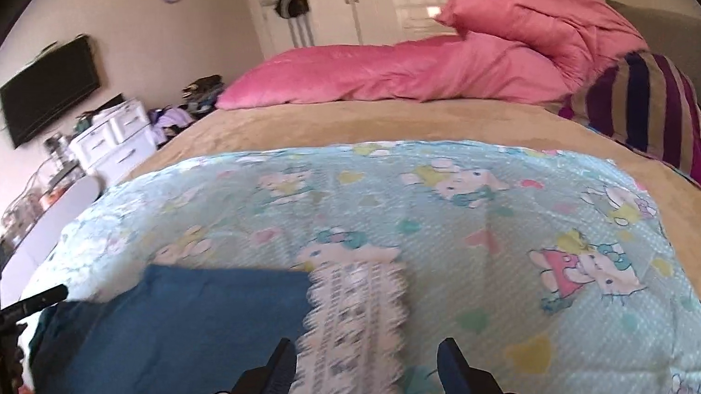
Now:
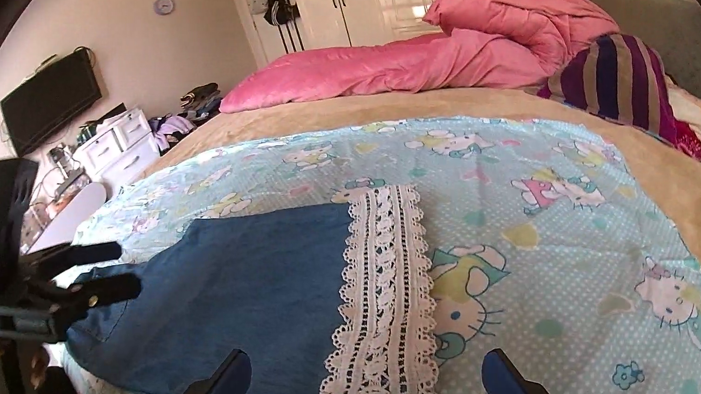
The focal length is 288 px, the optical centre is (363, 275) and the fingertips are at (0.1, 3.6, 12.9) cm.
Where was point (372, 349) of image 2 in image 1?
out of view
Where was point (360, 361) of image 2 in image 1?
out of view
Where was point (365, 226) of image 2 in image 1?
[324, 324]
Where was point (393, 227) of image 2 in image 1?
[360, 335]
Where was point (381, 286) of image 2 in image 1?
out of view
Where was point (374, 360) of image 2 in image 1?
out of view
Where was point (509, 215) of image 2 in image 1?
[520, 314]
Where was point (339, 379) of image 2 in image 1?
out of view
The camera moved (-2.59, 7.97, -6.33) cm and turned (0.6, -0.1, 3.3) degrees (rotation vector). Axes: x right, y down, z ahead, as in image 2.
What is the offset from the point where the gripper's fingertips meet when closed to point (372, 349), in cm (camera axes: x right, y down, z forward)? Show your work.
Match in image 1: out of view, so can't triangulate
Depth by eye ~ 16.9 cm
Right of the camera ~ 0.5 cm
Down from the camera ~ 4.5 cm
From the fingertips = (right, down, depth) - fingertips = (0.5, 4.5, 16.9) - (0.1, 3.6, 12.9) = (0.4, 0.9, 4.0) cm
Would the fingertips close on that exact spot? no
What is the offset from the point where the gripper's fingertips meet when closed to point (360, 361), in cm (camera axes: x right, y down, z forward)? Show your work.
Match in image 1: out of view, so can't triangulate
Depth by eye ~ 16.4 cm
Right of the camera = (x - centre x) * depth / focal length = (360 - 363) * 16.4 / 288 = -0.2 cm
Down from the camera = (y - centre y) * depth / focal length = (361 - 275) * 16.4 / 288 = 4.9 cm
From the fingertips = (right, down, depth) - fingertips = (-0.2, 4.9, 16.4) - (0.1, 3.6, 12.9) = (-0.3, 1.3, 3.5) cm
Would the fingertips close on that exact spot? no
